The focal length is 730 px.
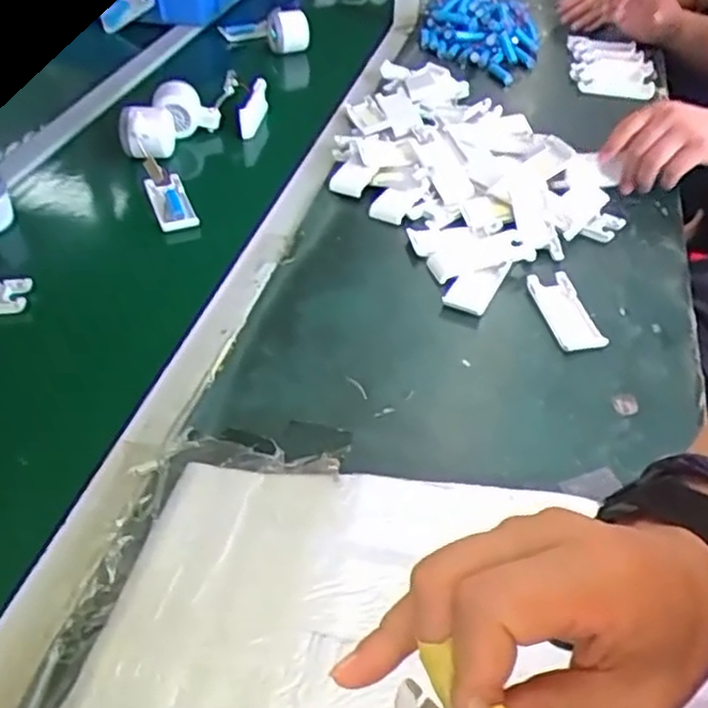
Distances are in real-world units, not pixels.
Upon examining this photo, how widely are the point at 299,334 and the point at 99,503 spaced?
0.230 meters

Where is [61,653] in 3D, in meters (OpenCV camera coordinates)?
(-0.175, 0.179, 0.439)

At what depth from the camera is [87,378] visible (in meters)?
1.151

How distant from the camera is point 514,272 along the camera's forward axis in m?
0.735

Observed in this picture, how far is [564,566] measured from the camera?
0.217m

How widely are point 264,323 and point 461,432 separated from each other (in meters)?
0.205

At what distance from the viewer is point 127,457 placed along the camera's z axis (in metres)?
0.550

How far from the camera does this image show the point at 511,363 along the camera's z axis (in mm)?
645

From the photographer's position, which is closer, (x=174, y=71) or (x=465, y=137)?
(x=465, y=137)

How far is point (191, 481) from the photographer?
1.755 ft

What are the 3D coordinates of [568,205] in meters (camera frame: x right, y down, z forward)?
(0.232, -0.160, 0.794)

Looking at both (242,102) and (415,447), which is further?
(242,102)

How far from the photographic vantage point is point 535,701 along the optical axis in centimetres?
22.0

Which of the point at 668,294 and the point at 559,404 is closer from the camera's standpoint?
the point at 559,404

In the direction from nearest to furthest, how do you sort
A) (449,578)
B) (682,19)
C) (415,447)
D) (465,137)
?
(449,578)
(415,447)
(465,137)
(682,19)

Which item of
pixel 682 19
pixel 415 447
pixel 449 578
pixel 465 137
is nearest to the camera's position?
pixel 449 578

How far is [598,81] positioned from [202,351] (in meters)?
0.771

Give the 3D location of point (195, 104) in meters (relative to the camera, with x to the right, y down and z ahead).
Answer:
(-0.195, -0.306, 0.900)

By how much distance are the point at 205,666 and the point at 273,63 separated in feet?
3.120

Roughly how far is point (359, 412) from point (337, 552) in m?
0.139

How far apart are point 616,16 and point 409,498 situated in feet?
3.109

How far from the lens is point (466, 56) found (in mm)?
1107

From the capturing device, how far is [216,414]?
59.1 centimetres
